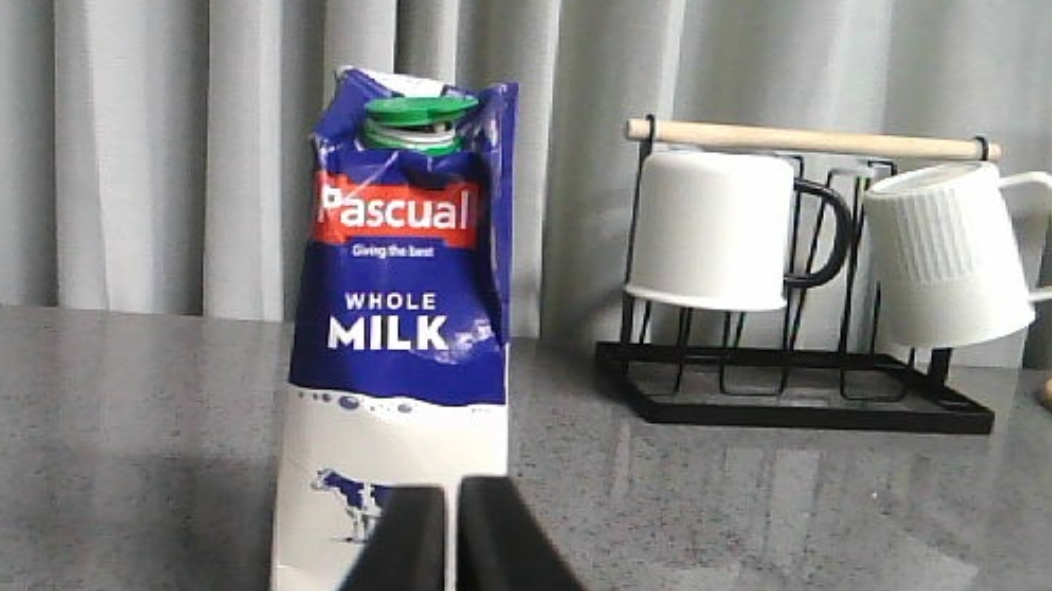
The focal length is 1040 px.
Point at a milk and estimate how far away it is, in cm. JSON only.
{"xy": [398, 365], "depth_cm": 30.9}
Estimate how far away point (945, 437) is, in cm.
64.0
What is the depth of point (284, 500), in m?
0.33
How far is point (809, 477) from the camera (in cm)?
56.3
